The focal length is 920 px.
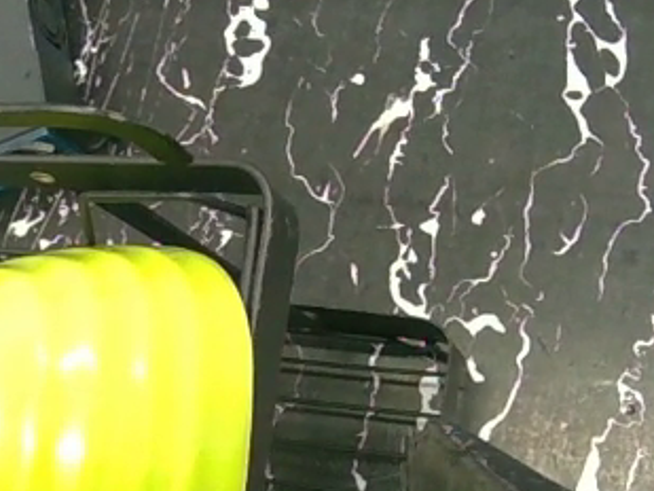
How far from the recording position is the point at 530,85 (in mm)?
430

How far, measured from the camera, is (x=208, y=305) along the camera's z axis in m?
0.158

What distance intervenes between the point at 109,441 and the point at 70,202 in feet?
1.165

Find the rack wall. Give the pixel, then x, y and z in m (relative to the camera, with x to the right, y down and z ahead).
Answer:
(267, 235), at (-0.012, -0.002, 0.174)

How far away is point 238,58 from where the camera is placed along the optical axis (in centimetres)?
47.3

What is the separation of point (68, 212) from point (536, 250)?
0.234 meters

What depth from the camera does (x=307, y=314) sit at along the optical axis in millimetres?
417

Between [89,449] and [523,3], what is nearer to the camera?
[89,449]

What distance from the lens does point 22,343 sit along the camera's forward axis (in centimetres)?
14.6

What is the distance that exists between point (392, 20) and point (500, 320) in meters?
0.154

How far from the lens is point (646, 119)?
0.413m

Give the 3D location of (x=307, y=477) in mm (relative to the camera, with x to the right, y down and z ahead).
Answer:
(-9, 104, 406)

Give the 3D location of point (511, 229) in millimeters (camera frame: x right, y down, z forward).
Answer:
(77, -6, 414)

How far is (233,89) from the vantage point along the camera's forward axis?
470 mm

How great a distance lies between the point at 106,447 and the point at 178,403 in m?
0.014

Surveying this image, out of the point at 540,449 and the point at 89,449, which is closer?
the point at 89,449

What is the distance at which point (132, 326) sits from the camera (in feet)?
0.490

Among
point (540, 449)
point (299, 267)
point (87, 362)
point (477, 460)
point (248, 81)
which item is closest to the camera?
point (477, 460)
